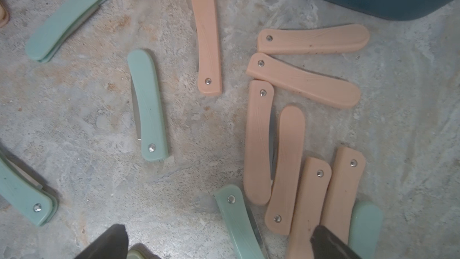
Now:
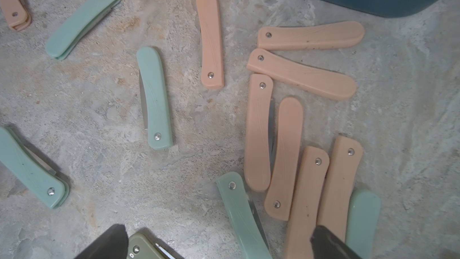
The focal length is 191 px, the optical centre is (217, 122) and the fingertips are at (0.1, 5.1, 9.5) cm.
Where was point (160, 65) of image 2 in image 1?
[154, 70]
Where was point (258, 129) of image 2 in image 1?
[258, 139]
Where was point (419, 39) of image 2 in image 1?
[424, 44]
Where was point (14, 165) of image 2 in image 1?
out of view
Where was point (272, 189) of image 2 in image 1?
[273, 202]
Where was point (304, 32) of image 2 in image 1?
[307, 36]
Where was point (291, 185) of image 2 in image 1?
[292, 198]
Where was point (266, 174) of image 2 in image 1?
[266, 187]
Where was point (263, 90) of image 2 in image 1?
[264, 98]
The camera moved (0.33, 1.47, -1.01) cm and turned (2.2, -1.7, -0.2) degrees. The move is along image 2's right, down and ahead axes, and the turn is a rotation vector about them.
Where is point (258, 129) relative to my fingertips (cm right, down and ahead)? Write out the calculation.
Same point in image 1: (258, 139)
Lens distortion: small
Corrected for the turn = (258, 139) rotated by (-2.2, 1.7, 0.2) degrees = (264, 147)
Shift in y = 147 − 129 = 18 px
Pixels from centre = 147 − 122 = 25 px
Depth = (focal length × move down − pixels from centre × move ahead) ÷ shift = (191 × 1.47 − 25 × (-1.01)) ÷ 18 = (280.77 − (-25.25)) ÷ 18 = 306.02 ÷ 18 = 17.0 cm
Right of the camera = (x − centre x) × depth ÷ focal length = (258 − 217) × 17.0 ÷ 191 = 3.6 cm
Down from the camera = (y − centre y) × depth ÷ focal length = (129 − 122) × 17.0 ÷ 191 = 0.6 cm
Offset = (right, down, depth) − fingertips = (3.6, 0.6, 17.0) − (0.1, 5.1, 9.5) = (3.5, -4.5, 7.5) cm
Between the fingers? no
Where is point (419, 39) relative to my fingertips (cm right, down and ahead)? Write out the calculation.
Same point in image 1: (424, 44)
Lens distortion: small
Corrected for the turn = (424, 44) rotated by (-2.2, 1.7, 0.2) degrees = (434, 51)
Shift in x = 434 − 419 = 15 px
Pixels from centre = 434 − 217 = 217 px
Depth = (focal length × move right − pixels from centre × move ahead) ÷ shift = (191 × 0.33 − 217 × (-1.01)) ÷ 15 = (63.03 − (-219.17)) ÷ 15 = 282.2 ÷ 15 = 18.8 cm
Right of the camera ≈ 20.0 cm
Down from the camera ≈ -7.7 cm
Offset = (right, down, depth) − fingertips = (20.0, -7.7, 18.8) − (0.1, 5.1, 9.5) = (19.9, -12.8, 9.3) cm
Between the fingers? no
